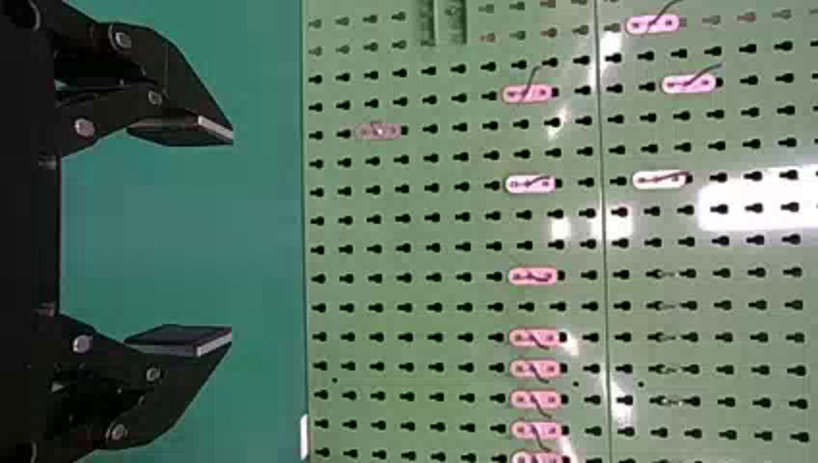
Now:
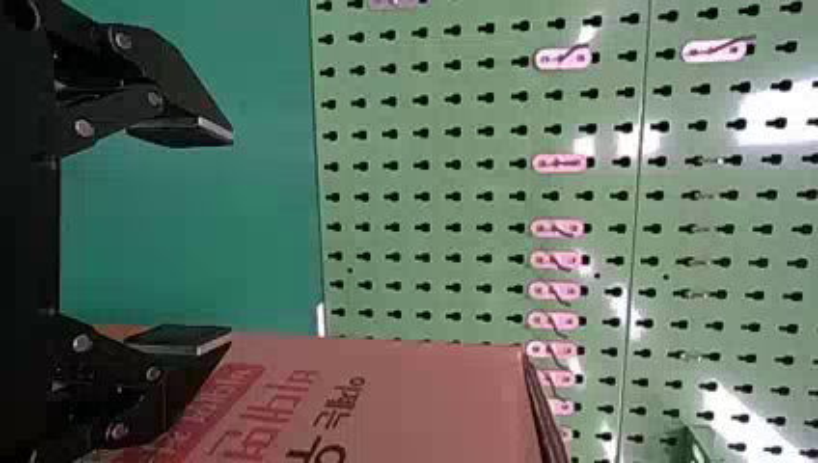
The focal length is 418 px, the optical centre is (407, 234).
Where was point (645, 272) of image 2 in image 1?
[621, 380]
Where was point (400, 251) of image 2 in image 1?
[384, 361]
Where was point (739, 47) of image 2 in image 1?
[680, 177]
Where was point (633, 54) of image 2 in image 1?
[591, 181]
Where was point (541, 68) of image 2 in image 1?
[511, 191]
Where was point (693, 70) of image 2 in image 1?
[644, 193]
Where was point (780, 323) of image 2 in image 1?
[755, 430]
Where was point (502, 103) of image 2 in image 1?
[477, 221]
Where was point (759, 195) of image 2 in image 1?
[716, 305]
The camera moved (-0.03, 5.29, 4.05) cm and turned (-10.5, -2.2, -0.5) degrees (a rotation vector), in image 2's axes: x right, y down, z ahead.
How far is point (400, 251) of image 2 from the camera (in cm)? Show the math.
Match in image 1: (384, 361)
Lens distortion: small
Corrected for the turn = (384, 361) rotated by (10.5, 2.2, 0.5) degrees = (400, 281)
Shift in y = 281 - 251 = 30 px
Pixels from centre = 281 - 234 = 47 px
Depth = (focal length × move down - pixels from centre × move ahead) / shift = (418 × 5.29 - 47 × 4.05) / 30 = (2211.22 - 190.35) / 30 = 2020.87 / 30 = 67.4 cm
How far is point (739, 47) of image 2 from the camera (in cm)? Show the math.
Match in image 1: (680, 177)
Lens distortion: small
Corrected for the turn = (680, 177) rotated by (10.5, 2.2, 0.5) degrees = (717, 96)
Shift in y = 96 - 47 = 49 px
Pixels from centre = 96 - 234 = -138 px
Depth = (focal length × move down - pixels from centre × move ahead) / shift = (418 × 5.29 - (-138) × 4.05) / 49 = (2211.22 - (-558.9)) / 49 = 2770.12 / 49 = 56.5 cm
